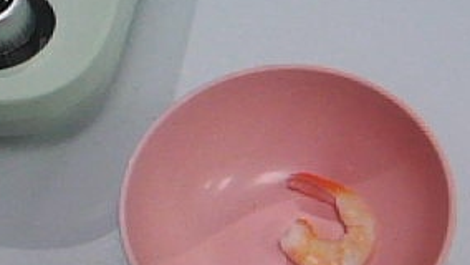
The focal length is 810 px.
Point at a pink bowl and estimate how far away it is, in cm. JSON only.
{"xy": [209, 202], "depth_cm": 36.6}
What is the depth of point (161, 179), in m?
0.344
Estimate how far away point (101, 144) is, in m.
0.415
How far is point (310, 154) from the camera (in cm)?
37.6
